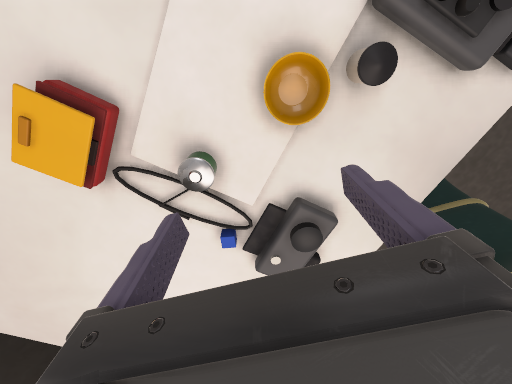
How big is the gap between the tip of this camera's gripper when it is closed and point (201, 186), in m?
0.304

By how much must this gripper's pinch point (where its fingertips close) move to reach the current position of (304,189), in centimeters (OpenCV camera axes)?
(10.7, -1.3, 35.5)

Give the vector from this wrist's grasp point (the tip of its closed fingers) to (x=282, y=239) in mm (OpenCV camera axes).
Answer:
(58, 101, 361)

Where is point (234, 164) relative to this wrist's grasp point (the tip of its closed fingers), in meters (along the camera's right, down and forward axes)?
(-0.048, -0.065, 0.320)

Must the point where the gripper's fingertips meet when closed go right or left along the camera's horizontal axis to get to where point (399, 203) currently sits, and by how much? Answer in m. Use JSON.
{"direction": "right", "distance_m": 0.058}

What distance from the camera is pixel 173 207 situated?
51.5 centimetres

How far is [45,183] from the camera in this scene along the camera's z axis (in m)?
0.490

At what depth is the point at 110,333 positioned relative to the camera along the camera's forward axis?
6.3 centimetres

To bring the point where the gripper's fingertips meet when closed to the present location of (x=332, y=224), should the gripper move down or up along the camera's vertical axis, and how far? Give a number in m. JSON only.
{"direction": "down", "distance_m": 0.064}

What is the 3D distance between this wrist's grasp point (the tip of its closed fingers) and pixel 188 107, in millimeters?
341

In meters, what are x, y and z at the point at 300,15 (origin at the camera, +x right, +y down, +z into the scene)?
(0.072, -0.284, 0.362)

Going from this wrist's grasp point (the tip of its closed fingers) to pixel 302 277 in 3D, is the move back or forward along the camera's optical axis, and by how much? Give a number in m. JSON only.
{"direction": "back", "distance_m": 0.092}

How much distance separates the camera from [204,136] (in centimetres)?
44.5

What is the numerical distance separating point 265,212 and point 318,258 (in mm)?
184

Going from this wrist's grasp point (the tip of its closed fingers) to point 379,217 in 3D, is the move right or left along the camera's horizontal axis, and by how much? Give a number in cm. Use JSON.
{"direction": "right", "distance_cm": 5.3}

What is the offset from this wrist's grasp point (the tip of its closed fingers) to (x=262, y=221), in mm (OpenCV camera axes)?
(13, 62, 377)

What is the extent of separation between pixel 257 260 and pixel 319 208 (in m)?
0.205

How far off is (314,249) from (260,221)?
0.136 m

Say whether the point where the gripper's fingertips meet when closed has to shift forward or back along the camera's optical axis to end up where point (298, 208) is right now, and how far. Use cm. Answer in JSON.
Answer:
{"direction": "forward", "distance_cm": 32.7}

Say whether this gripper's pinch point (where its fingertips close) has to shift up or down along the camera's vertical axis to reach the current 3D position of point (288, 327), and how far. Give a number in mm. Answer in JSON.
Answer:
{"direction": "down", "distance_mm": 23}
